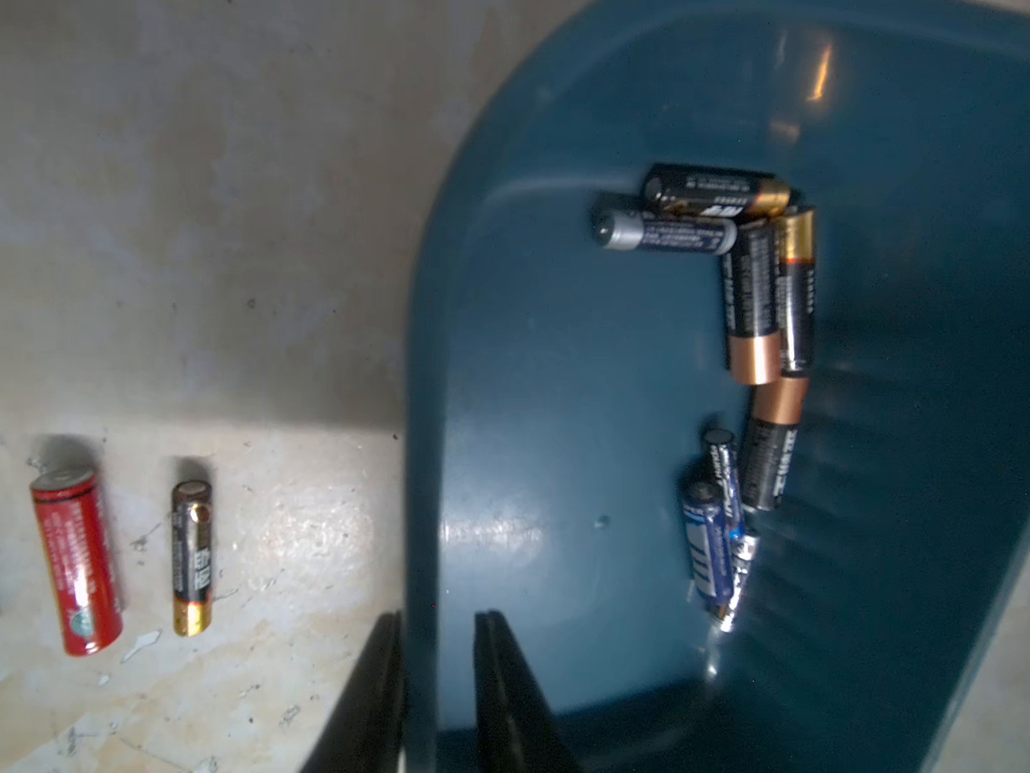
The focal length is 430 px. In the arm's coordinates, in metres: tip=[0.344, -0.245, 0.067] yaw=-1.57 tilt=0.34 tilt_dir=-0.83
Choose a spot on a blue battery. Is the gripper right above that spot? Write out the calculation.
Blue battery: pixel (701, 495)
Spot straight below the gripper: (415, 516)
Offset right in the picture ≈ 0.103 m
Offset up in the picture ≈ -0.001 m
Picture right, in the arm's axes = (cos(yaw), sin(yaw)) = (cos(-1.57), sin(-1.57)) = (0.001, -1.000)
Picture up, in the arm's axes = (-sin(yaw), cos(yaw)) = (1.000, 0.001)
Move = offset right × picture right + offset up × picture up = 0.103 × (0.001, -1.000) + (-0.001) × (1.000, 0.001) = (-0.001, -0.103) m
New position = tip + move = (0.344, -0.245) + (-0.001, -0.103) = (0.343, -0.348) m
Length of the move = √((-0.001)² + (-0.103)²) = 0.103 m
Lined up (within 0.02 m)? 0.103 ≥ 0.02, so no
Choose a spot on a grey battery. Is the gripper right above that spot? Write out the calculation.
Grey battery: pixel (628, 229)
Spot straight below the gripper: (415, 516)
Offset right in the picture ≈ 0.059 m
Offset up in the picture ≈ 0.083 m
Picture right, in the arm's axes = (cos(yaw), sin(yaw)) = (cos(-1.57), sin(-1.57)) = (0.001, -1.000)
Picture up, in the arm's axes = (-sin(yaw), cos(yaw)) = (1.000, 0.001)
Move = offset right × picture right + offset up × picture up = 0.059 × (0.001, -1.000) + 0.083 × (1.000, 0.001) = (0.083, -0.059) m
New position = tip + move = (0.344, -0.245) + (0.083, -0.059) = (0.427, -0.304) m
Length of the move = √(0.083² + (-0.059)²) = 0.102 m
Lined up (within 0.02 m)? 0.102 ≥ 0.02, so no
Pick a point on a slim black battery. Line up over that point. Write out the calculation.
Slim black battery: pixel (709, 191)
Spot straight below the gripper: (415, 516)
Offset right in the picture ≈ 0.082 m
Offset up in the picture ≈ 0.093 m
Picture right, in the arm's axes = (cos(yaw), sin(yaw)) = (cos(-1.57), sin(-1.57)) = (0.001, -1.000)
Picture up, in the arm's axes = (-sin(yaw), cos(yaw)) = (1.000, 0.001)
Move = offset right × picture right + offset up × picture up = 0.082 × (0.001, -1.000) + 0.093 × (1.000, 0.001) = (0.093, -0.082) m
New position = tip + move = (0.344, -0.245) + (0.093, -0.082) = (0.437, -0.327) m
Length of the move = √(0.093² + (-0.082)²) = 0.124 m
Lined up before moving (within 0.02 m)? 0.124 ≥ 0.02, so no
